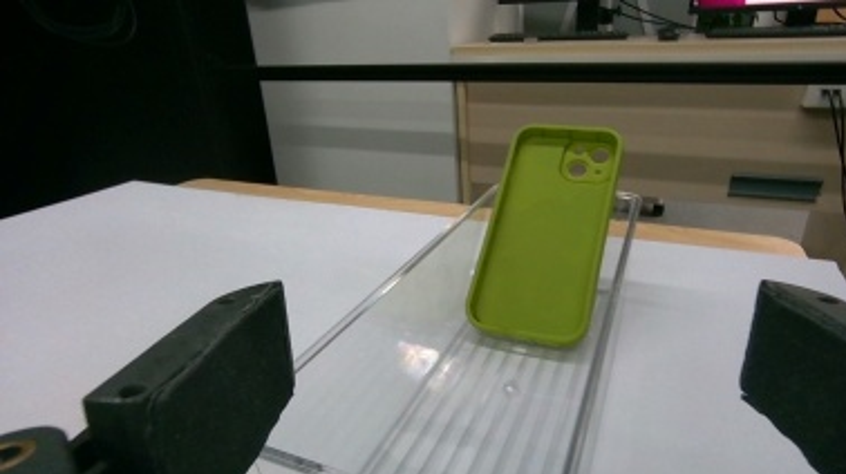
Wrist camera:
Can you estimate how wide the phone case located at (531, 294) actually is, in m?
approximately 0.074 m

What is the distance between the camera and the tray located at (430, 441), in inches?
approximately 8.8 in

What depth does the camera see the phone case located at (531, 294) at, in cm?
approximately 29.8 cm

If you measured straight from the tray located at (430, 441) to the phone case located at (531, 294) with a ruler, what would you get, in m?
approximately 0.112 m

